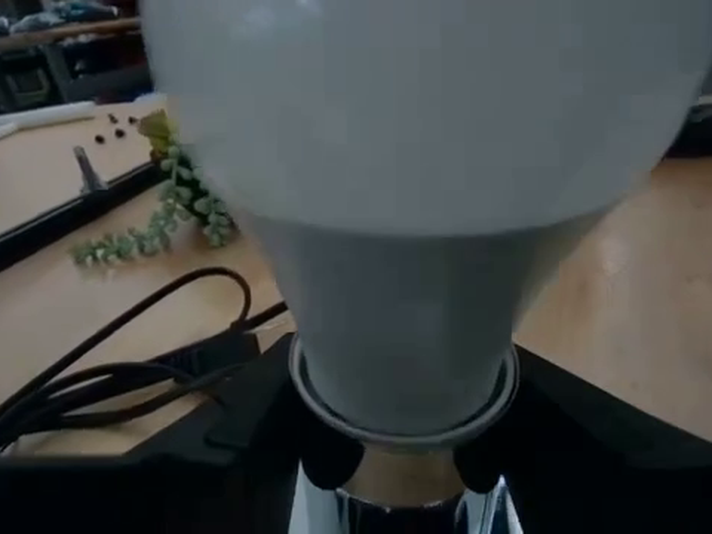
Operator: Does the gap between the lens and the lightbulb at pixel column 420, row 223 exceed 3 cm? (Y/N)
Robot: Y
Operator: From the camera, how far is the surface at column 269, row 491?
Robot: 7.0 cm
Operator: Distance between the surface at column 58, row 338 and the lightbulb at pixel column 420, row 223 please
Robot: 27.1 cm
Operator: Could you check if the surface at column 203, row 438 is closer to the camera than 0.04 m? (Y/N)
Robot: N
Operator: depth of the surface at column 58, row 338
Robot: 25.6 cm
